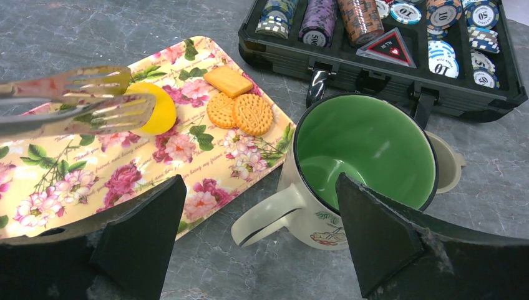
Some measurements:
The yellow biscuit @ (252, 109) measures 45 millimeters across.
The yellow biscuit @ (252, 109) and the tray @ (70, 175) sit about 198 millimeters from each other.
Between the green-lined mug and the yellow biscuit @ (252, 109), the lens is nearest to the green-lined mug.
